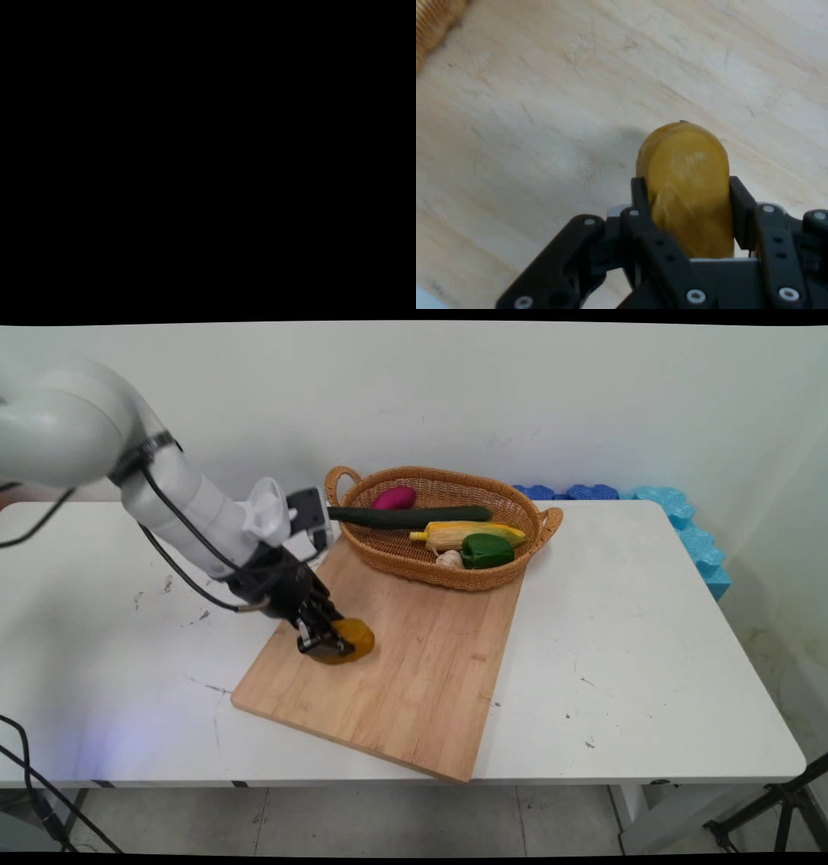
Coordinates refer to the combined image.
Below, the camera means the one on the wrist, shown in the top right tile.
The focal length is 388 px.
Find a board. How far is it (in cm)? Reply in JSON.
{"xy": [544, 128], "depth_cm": 28.1}
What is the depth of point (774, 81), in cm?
29.1
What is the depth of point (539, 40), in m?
0.29
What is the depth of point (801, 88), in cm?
29.0
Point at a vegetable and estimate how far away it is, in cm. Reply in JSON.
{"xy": [686, 187], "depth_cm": 17.1}
